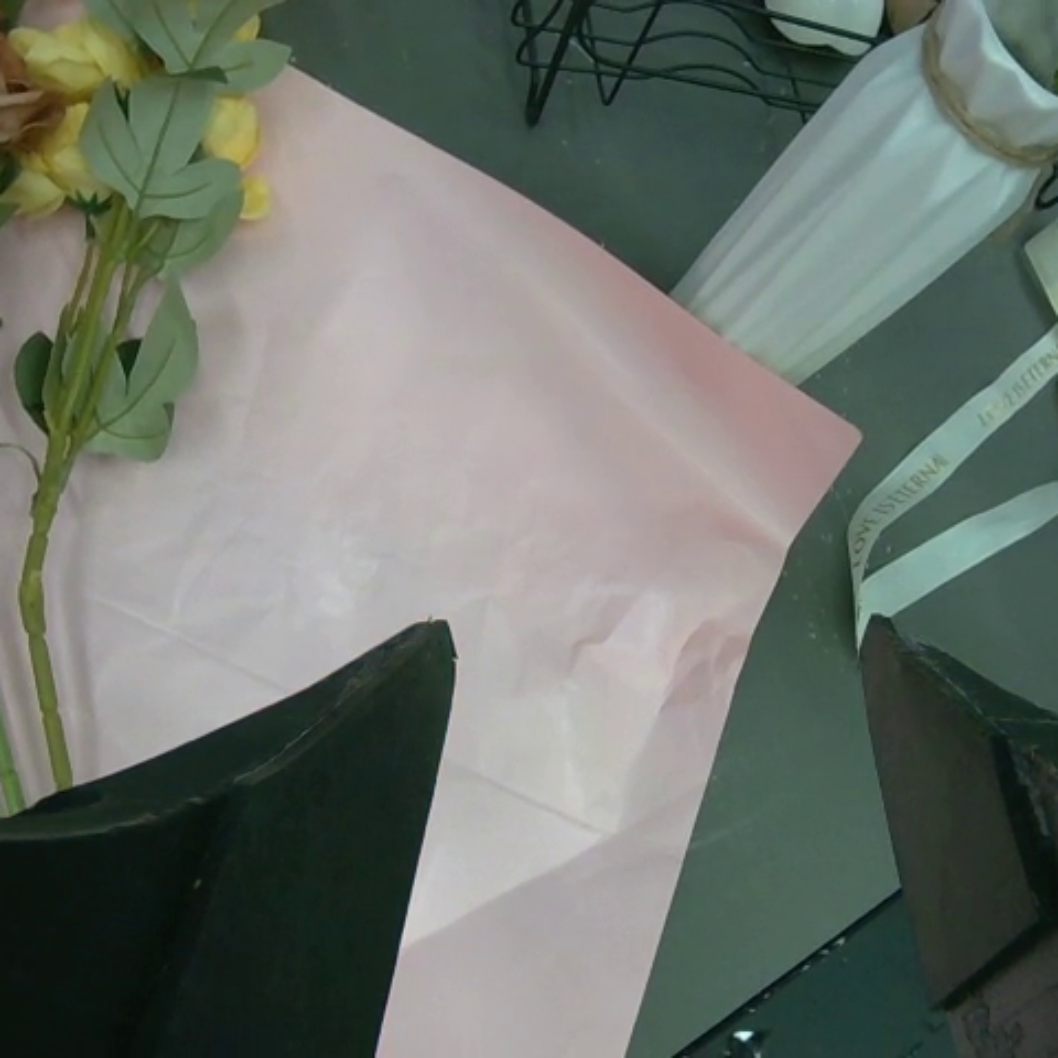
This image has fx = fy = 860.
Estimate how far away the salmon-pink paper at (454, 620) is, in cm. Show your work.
Actual size: about 28.2 cm
Opposite edges: (142, 465), (712, 749)
Size in the image = sqrt((712 - 142)^2 + (749 - 465)^2) = 637 px
Depth = focal length * actual size / size in the image = 860 * 28.2 / 637 = 38.1 cm
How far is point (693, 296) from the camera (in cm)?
41.2
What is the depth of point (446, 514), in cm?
39.8
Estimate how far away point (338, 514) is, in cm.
37.9
